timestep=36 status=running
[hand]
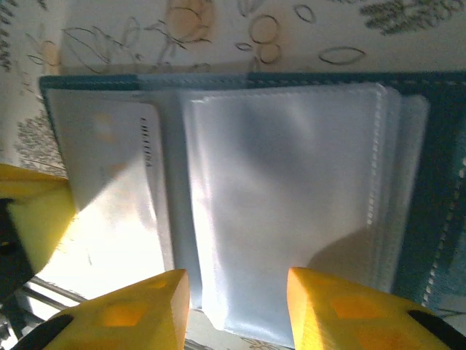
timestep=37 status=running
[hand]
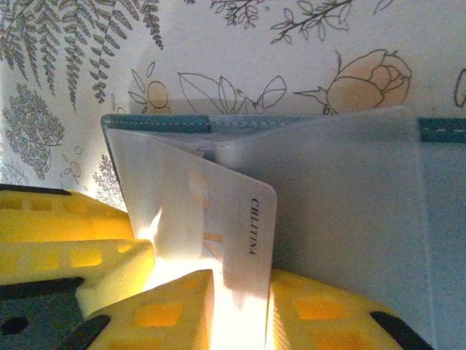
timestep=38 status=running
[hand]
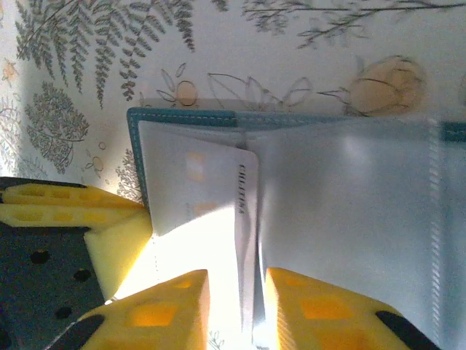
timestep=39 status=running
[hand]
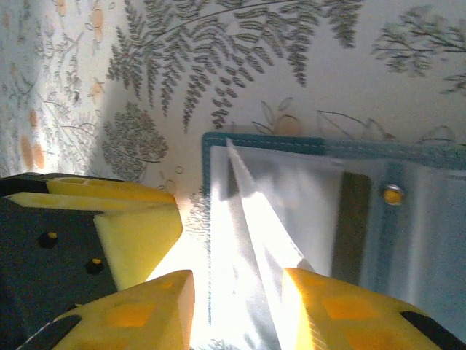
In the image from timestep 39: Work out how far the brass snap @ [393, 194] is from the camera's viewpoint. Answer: 8.7 cm
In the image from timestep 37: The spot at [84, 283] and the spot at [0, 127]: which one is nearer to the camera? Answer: The spot at [84, 283]
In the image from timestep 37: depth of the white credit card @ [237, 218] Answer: 8.1 cm
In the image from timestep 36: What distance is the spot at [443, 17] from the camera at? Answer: 6.4 cm
